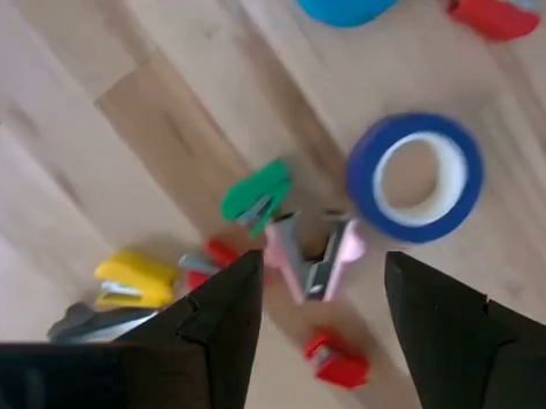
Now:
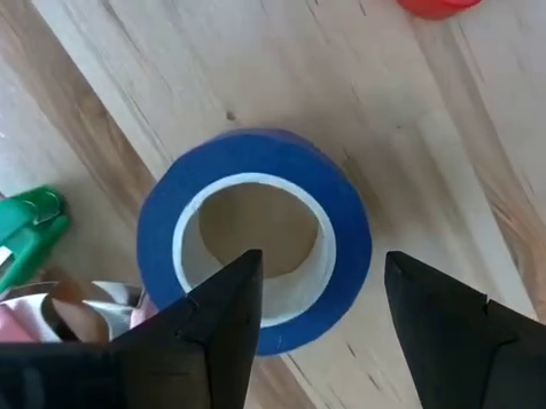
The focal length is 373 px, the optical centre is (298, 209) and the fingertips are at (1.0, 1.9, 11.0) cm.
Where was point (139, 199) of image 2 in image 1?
[330, 162]
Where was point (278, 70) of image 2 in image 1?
[411, 76]
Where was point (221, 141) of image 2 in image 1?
[387, 125]
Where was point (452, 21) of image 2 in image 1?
[512, 41]
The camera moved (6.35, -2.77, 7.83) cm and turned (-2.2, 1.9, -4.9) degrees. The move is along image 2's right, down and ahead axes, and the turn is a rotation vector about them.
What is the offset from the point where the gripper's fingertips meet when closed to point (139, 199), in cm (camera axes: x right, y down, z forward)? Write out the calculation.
Same point in image 1: (330, 162)
Lens distortion: small
Without the rotation = (330, 162) rotated by (2.2, -1.9, 4.9) degrees = (322, 150)
Parallax in x = 322 - 139 = 183 px
Pixels from centre = 322 - 298 = 24 px
Depth = (focal length × move right - pixels from centre × move ahead) / parallax = (373 × 6.35 - 24 × 7.83) / 183 = (2368.55 - 187.92) / 183 = 2180.63 / 183 = 11.9 cm
Right of the camera = (x - centre x) × depth / focal length = (139 - 298) × 11.9 / 373 = -5.1 cm
Down from the camera = (y - centre y) × depth / focal length = (199 - 209) × 11.9 / 373 = -0.3 cm
Offset = (right, down, depth) - fingertips = (-5.1, -0.3, 11.9) - (1.0, 1.9, 11.0) = (-6.1, -2.2, 0.9) cm
Between the fingers? no
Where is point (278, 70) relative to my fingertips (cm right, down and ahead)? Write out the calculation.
Same point in image 1: (411, 76)
Lens distortion: small
Without the rotation = (411, 76) rotated by (2.2, -1.9, 4.9) degrees = (411, 71)
Parallax in x = 411 - 278 = 133 px
Pixels from centre = 411 - 298 = 113 px
Depth = (focal length × move right - pixels from centre × move ahead) / parallax = (373 × 6.35 - 113 × 7.83) / 133 = (2368.55 - 884.79) / 133 = 1483.76 / 133 = 11.2 cm
Right of the camera = (x - centre x) × depth / focal length = (278 - 298) × 11.2 / 373 = -0.6 cm
Down from the camera = (y - centre y) × depth / focal length = (70 - 209) × 11.2 / 373 = -4.2 cm
Offset = (right, down, depth) - fingertips = (-0.6, -4.2, 11.2) - (1.0, 1.9, 11.0) = (-1.6, -6.1, 0.2) cm
Between the fingers? no
